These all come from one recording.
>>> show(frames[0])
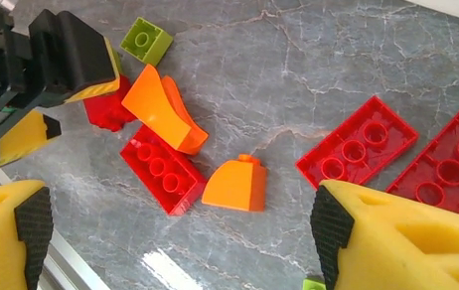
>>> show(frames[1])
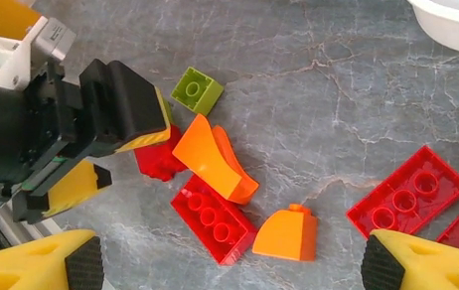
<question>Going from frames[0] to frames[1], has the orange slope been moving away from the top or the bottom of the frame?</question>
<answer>the top</answer>
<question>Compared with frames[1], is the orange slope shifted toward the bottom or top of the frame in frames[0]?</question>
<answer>top</answer>
